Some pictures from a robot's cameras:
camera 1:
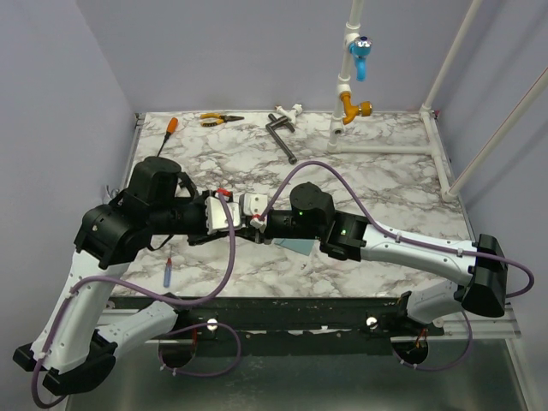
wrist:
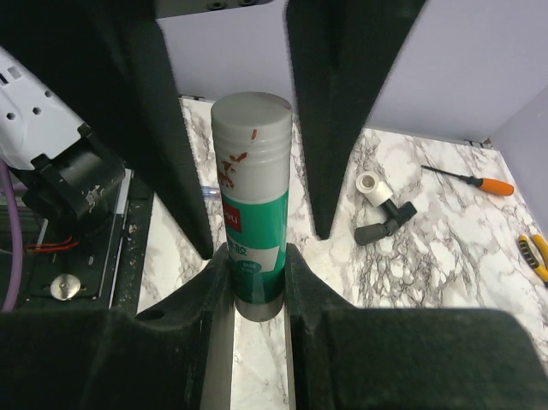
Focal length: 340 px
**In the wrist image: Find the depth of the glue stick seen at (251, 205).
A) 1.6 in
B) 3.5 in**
B) 3.5 in

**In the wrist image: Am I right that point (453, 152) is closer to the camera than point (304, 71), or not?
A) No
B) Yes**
A) No

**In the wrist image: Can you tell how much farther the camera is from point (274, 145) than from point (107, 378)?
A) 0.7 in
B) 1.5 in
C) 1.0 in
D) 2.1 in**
B) 1.5 in

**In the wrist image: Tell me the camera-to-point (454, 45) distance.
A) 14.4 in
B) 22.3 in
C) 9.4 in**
B) 22.3 in

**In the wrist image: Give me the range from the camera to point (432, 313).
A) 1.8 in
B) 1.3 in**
B) 1.3 in

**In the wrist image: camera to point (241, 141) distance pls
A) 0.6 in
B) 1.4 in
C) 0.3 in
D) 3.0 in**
D) 3.0 in

